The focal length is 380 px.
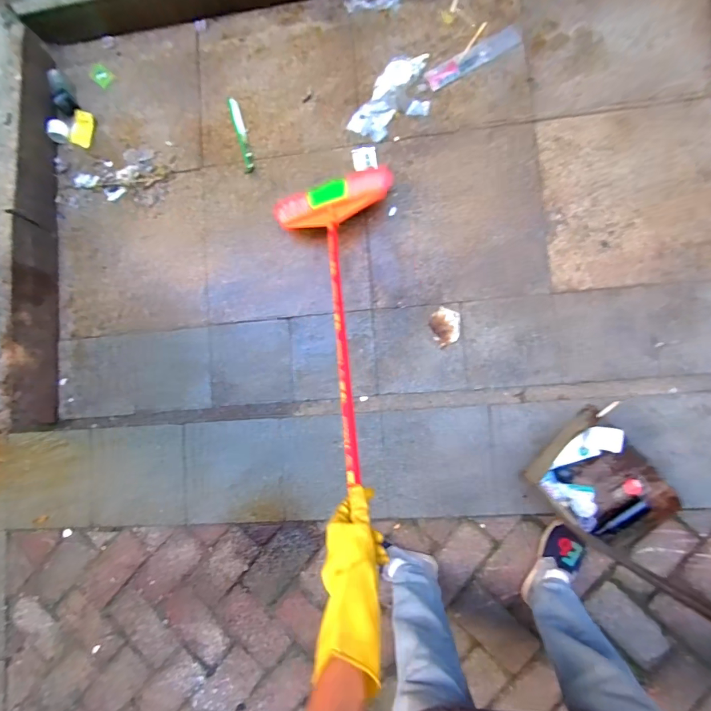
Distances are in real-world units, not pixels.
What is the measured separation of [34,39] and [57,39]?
0.072 metres

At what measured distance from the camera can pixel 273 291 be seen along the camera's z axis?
1.148 m

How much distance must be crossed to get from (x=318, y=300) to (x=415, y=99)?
2.150 ft

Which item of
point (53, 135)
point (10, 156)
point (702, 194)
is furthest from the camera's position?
point (53, 135)

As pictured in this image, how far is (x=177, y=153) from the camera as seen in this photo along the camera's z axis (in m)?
1.230

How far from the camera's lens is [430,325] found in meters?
1.082

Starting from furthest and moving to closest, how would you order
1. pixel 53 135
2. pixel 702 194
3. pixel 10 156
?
1. pixel 53 135
2. pixel 10 156
3. pixel 702 194

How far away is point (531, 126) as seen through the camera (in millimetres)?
1102

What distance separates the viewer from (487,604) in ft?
3.369

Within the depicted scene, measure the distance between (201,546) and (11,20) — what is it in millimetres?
1740

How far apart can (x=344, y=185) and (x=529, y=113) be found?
0.586 m

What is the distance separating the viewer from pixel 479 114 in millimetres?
1121

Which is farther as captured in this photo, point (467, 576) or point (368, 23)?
point (368, 23)

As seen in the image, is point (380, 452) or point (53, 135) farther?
point (53, 135)

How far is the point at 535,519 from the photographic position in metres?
1.029

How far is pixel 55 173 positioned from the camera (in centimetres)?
127.9

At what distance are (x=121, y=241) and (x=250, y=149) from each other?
0.516 metres

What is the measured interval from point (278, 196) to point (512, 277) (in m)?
0.734

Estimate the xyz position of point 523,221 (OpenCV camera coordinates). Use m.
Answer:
(0.484, -0.385, 1.097)

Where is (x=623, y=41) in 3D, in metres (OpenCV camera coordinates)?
(0.762, -0.890, 1.082)

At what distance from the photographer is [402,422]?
3.559ft

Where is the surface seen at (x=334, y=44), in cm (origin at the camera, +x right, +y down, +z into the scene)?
(-6.8, -98.0, 120.1)

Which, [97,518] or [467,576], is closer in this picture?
[467,576]
